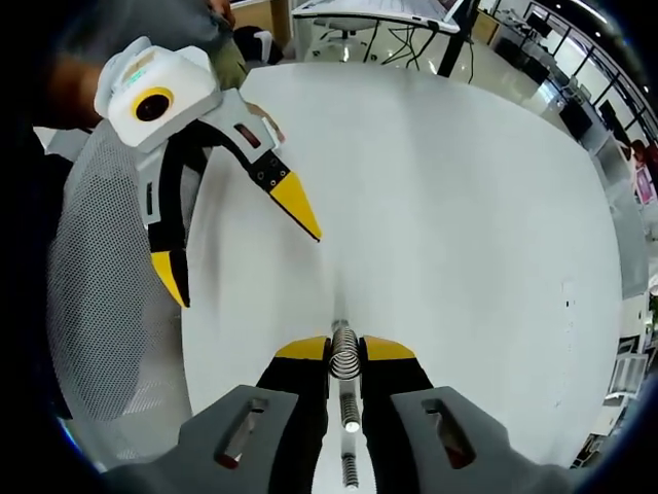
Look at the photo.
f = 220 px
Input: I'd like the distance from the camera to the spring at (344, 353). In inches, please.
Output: 3.7 in.
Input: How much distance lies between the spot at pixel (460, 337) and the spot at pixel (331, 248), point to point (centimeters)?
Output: 17.1 cm.
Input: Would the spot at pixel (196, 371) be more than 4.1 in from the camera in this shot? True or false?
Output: True.
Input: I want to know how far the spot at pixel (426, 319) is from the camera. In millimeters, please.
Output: 199 mm.
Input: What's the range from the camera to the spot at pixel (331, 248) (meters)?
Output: 0.218 m.
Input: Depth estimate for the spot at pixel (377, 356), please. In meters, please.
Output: 0.083 m.
